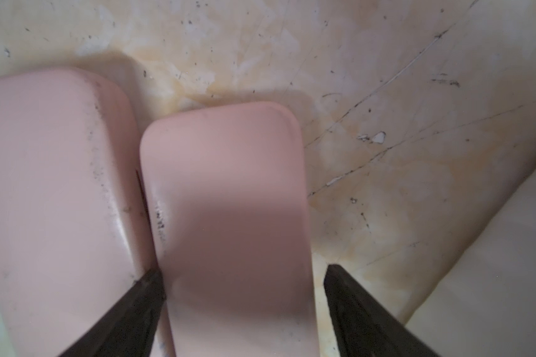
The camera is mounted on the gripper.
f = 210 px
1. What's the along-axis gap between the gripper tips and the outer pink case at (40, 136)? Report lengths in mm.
18mm forward.
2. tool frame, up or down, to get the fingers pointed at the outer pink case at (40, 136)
Up.
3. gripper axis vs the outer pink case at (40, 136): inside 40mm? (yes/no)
No.
